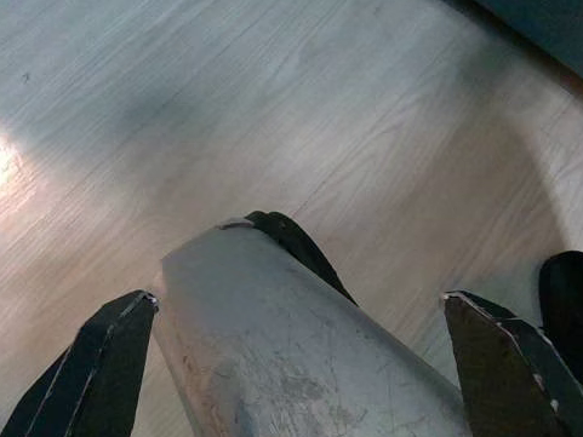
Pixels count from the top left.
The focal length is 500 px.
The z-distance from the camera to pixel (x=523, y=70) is 60 centimetres.
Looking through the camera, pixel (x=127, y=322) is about 9 centimetres away.
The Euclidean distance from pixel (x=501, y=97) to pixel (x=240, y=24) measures 31 centimetres.
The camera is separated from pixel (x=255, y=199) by 51 centimetres.
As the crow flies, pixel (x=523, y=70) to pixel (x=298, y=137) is 29 centimetres.
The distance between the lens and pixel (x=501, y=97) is 59 centimetres.
